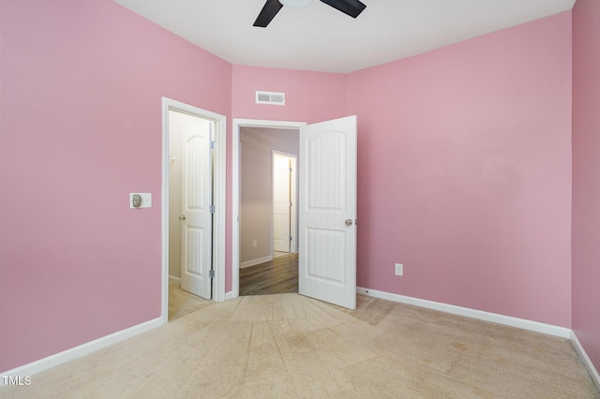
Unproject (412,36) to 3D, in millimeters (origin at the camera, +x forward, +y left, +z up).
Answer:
(2561, -1065, 1543)

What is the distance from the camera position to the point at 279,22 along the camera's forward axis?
7.79 feet

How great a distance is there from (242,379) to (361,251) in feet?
6.59

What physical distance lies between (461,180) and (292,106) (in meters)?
1.99

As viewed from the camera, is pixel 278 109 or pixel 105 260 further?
pixel 278 109

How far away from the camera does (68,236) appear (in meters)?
1.87

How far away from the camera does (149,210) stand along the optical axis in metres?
2.34

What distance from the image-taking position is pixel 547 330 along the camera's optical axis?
2262 mm

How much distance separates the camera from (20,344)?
1.67 meters

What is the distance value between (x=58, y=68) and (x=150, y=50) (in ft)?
2.44

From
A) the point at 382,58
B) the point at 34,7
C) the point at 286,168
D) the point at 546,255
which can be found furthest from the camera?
the point at 286,168

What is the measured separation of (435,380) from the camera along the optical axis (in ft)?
5.48

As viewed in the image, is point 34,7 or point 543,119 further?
point 543,119

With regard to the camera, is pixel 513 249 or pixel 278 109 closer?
pixel 513 249

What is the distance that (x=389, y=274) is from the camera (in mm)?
3080

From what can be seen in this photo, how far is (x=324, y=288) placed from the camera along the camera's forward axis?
9.78ft

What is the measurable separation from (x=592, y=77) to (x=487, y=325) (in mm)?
2058

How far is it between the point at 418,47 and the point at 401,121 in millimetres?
729

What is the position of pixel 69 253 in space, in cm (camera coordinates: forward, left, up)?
(188, 159, -37)

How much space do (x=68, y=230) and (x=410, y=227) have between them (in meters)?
2.99

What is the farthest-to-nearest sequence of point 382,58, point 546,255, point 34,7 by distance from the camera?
point 382,58 > point 546,255 > point 34,7

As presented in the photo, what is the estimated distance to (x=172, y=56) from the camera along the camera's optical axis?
2510mm

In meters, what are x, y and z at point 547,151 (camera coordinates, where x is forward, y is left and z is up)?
(2.28, -2.08, 0.40)
